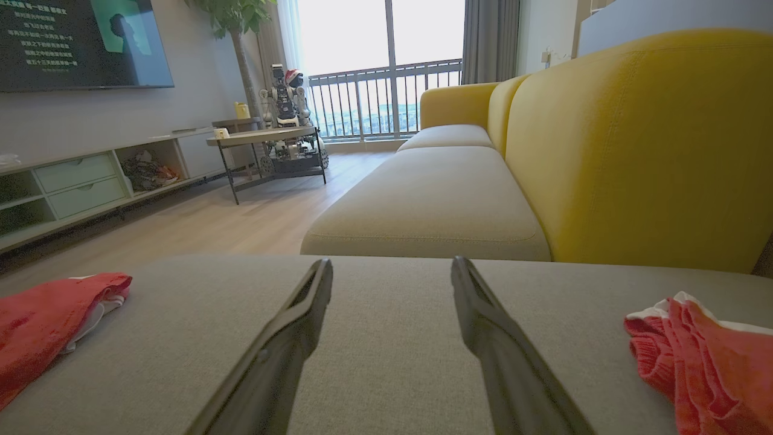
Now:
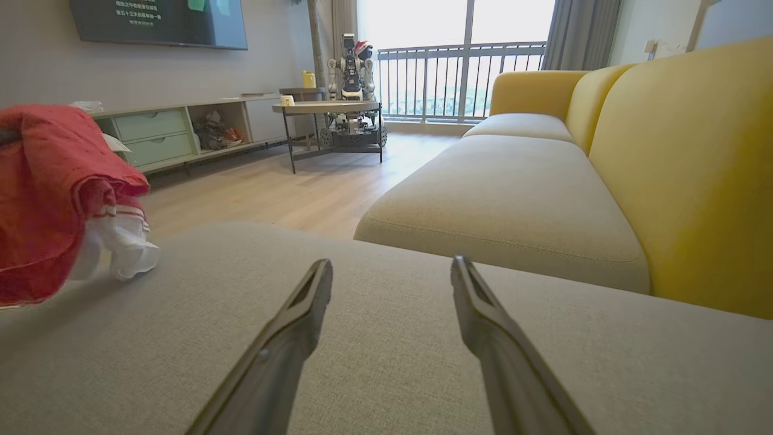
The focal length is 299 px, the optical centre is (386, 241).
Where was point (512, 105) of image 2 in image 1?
[438, 118]
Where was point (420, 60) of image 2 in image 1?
[351, 84]
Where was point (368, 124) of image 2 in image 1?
[308, 148]
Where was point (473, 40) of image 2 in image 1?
[397, 61]
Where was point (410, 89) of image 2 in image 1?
[345, 111]
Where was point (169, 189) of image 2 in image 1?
[102, 237]
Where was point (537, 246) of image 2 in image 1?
[455, 237]
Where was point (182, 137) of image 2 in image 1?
[112, 181]
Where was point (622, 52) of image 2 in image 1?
[526, 63]
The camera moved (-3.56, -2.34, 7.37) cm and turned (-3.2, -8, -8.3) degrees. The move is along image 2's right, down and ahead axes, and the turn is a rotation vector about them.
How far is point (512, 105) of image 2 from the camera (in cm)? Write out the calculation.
Same point in image 1: (438, 118)
Lens distortion: small
Without the rotation = (438, 118) rotated by (3.2, 8, 8.3) degrees = (504, 105)
Disparity in x = 504 − 512 = -8 px, too small to triangulate
Depth ≈ 252.5 cm
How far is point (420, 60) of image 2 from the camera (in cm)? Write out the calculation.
Same point in image 1: (351, 84)
Lens distortion: small
Without the rotation = (351, 84) rotated by (3.2, 8, 8.3) degrees = (417, 62)
Disparity in x = 417 − 420 = -3 px, too small to triangulate
Depth ≈ 373.9 cm
